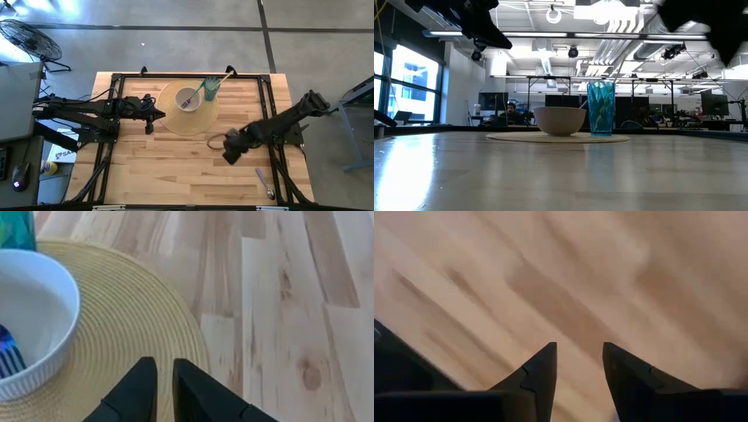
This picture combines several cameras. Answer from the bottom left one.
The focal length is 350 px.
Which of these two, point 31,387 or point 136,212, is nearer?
point 31,387

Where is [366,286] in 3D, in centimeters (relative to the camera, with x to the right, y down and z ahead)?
(21.1, -3.6, 44.9)

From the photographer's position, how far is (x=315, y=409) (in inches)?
13.13

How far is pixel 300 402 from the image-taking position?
0.335 m

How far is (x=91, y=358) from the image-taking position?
0.333 metres

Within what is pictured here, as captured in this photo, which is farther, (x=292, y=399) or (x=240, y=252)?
(x=240, y=252)

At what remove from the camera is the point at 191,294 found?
1.328 ft

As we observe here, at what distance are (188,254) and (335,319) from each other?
0.605ft

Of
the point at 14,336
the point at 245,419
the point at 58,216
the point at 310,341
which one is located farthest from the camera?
the point at 58,216

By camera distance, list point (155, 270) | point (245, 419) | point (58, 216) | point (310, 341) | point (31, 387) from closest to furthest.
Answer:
point (245, 419) → point (31, 387) → point (310, 341) → point (155, 270) → point (58, 216)

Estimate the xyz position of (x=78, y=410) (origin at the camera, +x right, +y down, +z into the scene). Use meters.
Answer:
(-0.096, 0.083, 0.299)

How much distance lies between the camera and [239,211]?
1.709ft

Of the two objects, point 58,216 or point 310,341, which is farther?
point 58,216

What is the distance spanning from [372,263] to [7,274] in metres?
0.436

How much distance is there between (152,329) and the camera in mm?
365

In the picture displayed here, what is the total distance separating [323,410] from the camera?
1.095 feet

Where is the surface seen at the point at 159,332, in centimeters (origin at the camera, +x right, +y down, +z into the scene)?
(-3.0, 1.7, 36.4)

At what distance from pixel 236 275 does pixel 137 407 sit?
1.231 feet

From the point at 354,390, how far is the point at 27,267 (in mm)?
330

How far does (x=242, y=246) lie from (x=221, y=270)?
6.0 centimetres

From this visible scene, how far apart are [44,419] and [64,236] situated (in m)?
0.251

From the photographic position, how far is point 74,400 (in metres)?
0.303

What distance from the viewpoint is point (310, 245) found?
0.489 meters
